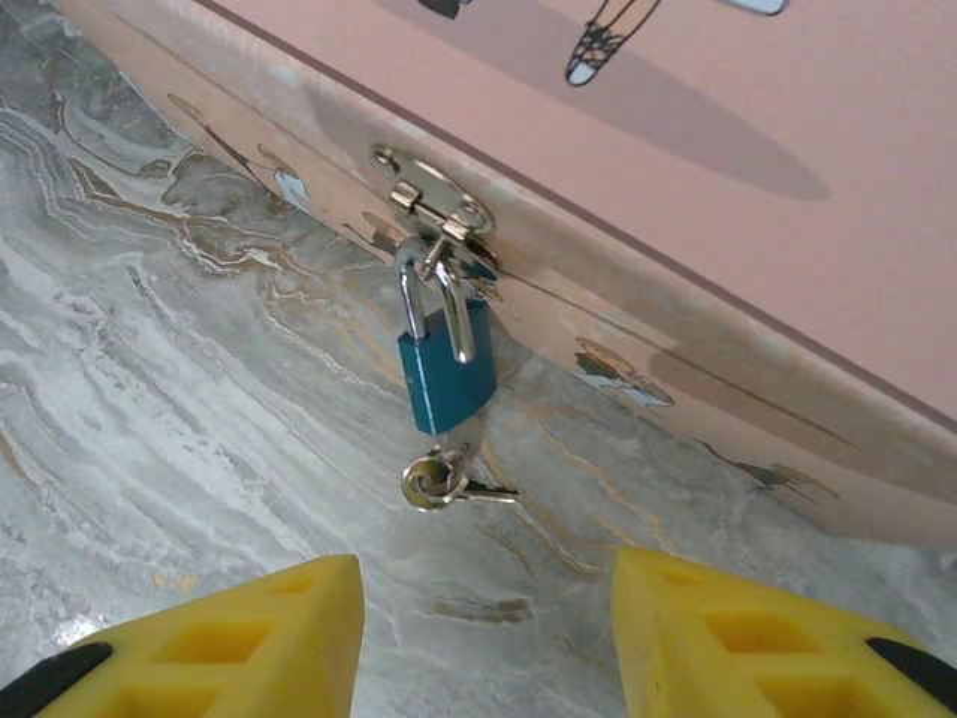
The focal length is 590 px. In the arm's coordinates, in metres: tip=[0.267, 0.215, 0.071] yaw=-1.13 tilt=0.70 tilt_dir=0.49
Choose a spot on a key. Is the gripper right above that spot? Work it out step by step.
Key: pixel (450, 476)
Going straight down, the gripper lands at: (497, 555)
Offset right in the picture ≈ -0.011 m
Offset up in the picture ≈ 0.021 m
Picture right, in the arm's axes = (cos(yaw), sin(yaw)) = (cos(-1.13), sin(-1.13)) = (0.427, -0.904)
Picture up, in the arm's axes = (-sin(yaw), cos(yaw)) = (0.904, 0.427)
Move = offset right · picture right + offset up · picture up = -0.011 · (0.427, -0.904) + 0.021 · (0.904, 0.427) = (0.014, 0.019) m
Target = tip + move = (0.267, 0.215) + (0.014, 0.019) = (0.281, 0.234) m
Length of the move = √(0.014² + 0.019²) = 0.024 m
Lined up (within 0.02 m)? 0.024 ≥ 0.02, so no
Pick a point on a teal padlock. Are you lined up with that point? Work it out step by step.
Teal padlock: pixel (444, 376)
Going straight down, the gripper lands at: (497, 555)
Offset right in the picture ≈ -0.011 m
Offset up in the picture ≈ 0.043 m
Picture right, in the arm's axes = (cos(yaw), sin(yaw)) = (cos(-1.13), sin(-1.13)) = (0.427, -0.904)
Picture up, in the arm's axes = (-sin(yaw), cos(yaw)) = (0.904, 0.427)
Move = offset right · picture right + offset up · picture up = -0.011 · (0.427, -0.904) + 0.043 · (0.904, 0.427) = (0.034, 0.028) m
Target = tip + move = (0.267, 0.215) + (0.034, 0.028) = (0.301, 0.243) m
Length of the move = √(0.034² + 0.028²) = 0.044 m
Lined up (within 0.02 m)? 0.044 ≥ 0.02, so no
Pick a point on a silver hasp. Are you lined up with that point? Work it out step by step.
Silver hasp: pixel (435, 210)
Going straight down, the gripper lands at: (497, 555)
Offset right in the picture ≈ -0.007 m
Offset up in the picture ≈ 0.062 m
Picture right, in the arm's axes = (cos(yaw), sin(yaw)) = (cos(-1.13), sin(-1.13)) = (0.427, -0.904)
Picture up, in the arm's axes = (-sin(yaw), cos(yaw)) = (0.904, 0.427)
Move = offset right · picture right + offset up · picture up = -0.007 · (0.427, -0.904) + 0.062 · (0.904, 0.427) = (0.053, 0.033) m
Target = tip + move = (0.267, 0.215) + (0.053, 0.033) = (0.320, 0.248) m
Length of the move = √(0.053² + 0.033²) = 0.062 m
Lined up (within 0.02 m)? 0.062 ≥ 0.02, so no
